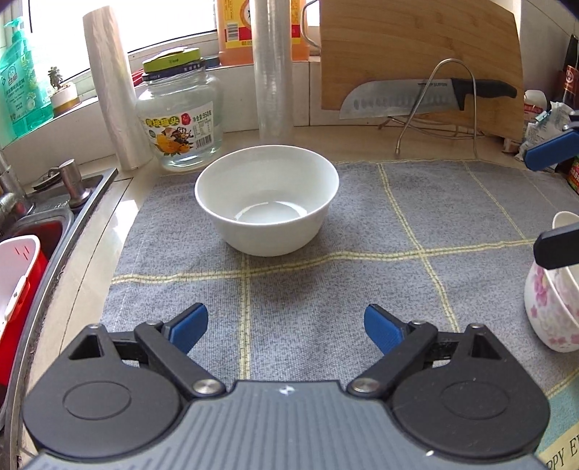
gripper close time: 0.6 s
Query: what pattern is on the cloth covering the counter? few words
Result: Yellowish lines forming large squares
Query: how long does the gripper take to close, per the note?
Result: The gripper close time is 0.6 s.
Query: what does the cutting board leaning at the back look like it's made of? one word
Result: Wood
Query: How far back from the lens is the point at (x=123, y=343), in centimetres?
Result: Roughly 8.1 cm
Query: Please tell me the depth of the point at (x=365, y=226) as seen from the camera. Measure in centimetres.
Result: Roughly 23.3 cm
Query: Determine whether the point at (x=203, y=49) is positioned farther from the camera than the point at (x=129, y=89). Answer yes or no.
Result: Yes
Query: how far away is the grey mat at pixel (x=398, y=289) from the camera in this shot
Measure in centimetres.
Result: Roughly 18.8 cm
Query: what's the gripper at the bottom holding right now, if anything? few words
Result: Nothing, it's empty
